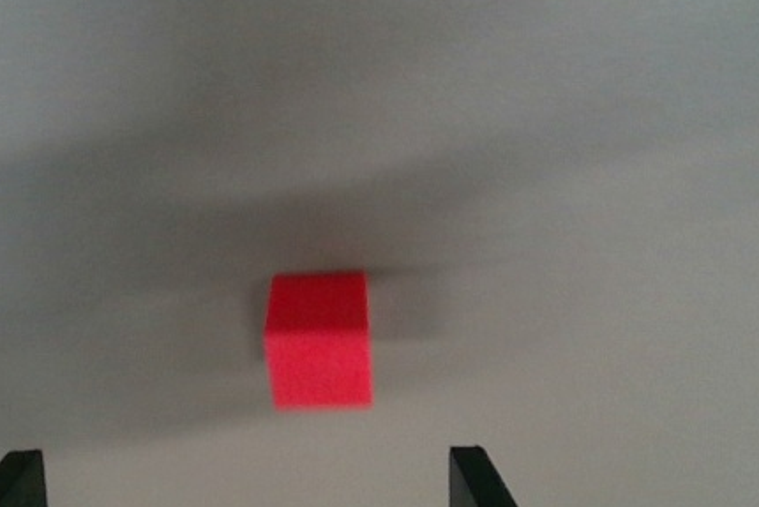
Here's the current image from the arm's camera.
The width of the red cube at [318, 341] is 36 mm.
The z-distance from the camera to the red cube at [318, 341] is 234 mm.
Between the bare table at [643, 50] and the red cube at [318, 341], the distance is 141 mm.
